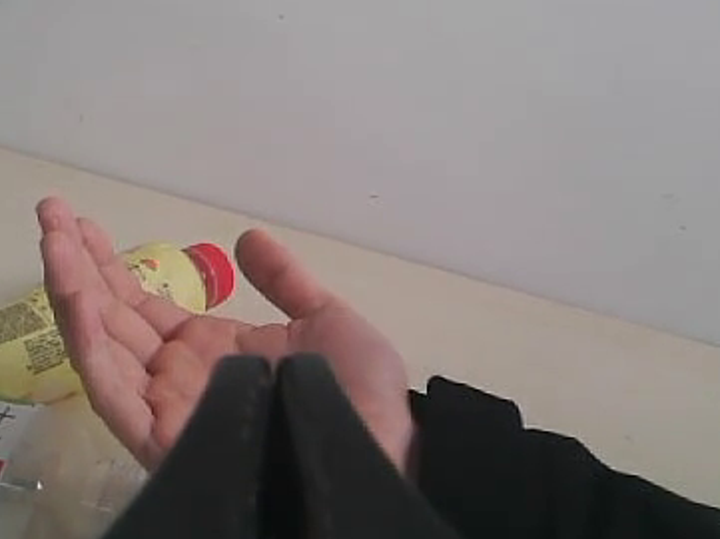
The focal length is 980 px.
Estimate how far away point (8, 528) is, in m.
0.41
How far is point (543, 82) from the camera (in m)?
0.66
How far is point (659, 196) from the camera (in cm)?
67.1
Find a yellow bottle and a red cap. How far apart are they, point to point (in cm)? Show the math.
Yellow bottle: pixel (6, 352), depth ~ 47.8 cm
Red cap: pixel (216, 270), depth ~ 59.5 cm
Gap across the image ~ 9.9 cm
Depth gap = 59.5 - 47.8 = 11.7 cm
Straight-line distance = sqrt(gap across the image**2 + depth gap**2) = sqrt(9.9**2 + 11.7**2) = 15.3 cm
